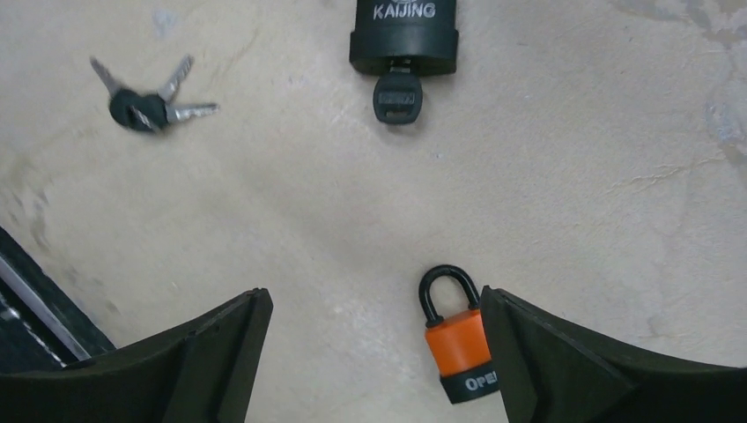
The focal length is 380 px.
If the black-headed key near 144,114 stays put, which way does the black padlock near 405,34 go to reach it, right or left?
left
Someone wants to drag the orange-and-black padlock near 454,334 to the black-headed key. Do they drag it right or left in the picture?
left
quick one: in the image, would the orange-and-black padlock near 454,334 go down or up to get to the black-headed key?
up
Using the black padlock near 405,34 as the origin, is the black-headed key up or down along the image's vertical axis?
down
